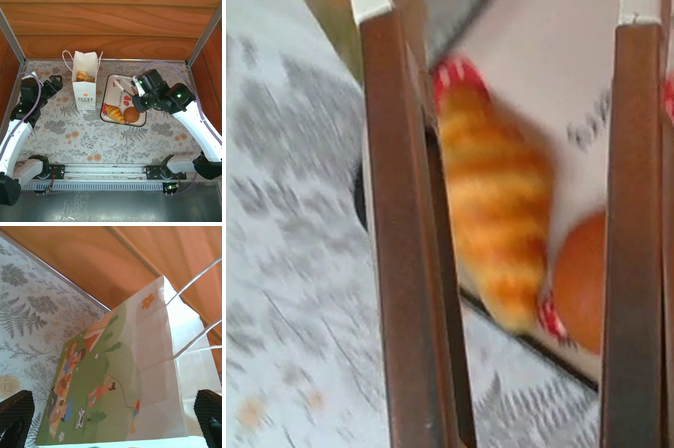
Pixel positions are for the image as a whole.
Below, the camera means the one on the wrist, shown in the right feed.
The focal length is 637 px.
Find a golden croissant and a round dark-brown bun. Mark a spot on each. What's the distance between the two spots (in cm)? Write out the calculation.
Golden croissant: at (490, 207), depth ≈ 35.1 cm
Round dark-brown bun: at (578, 281), depth ≈ 35.2 cm
Offset in the image plane ≈ 6.3 cm
Depth offset = 35.2 - 35.1 = 0.1 cm
Total distance = √(offset in the image plane² + depth offset²) = √(6.3² + 0.1²) = 6.3 cm
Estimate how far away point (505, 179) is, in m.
0.353
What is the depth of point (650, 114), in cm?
9.1
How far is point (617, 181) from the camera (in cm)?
9.1
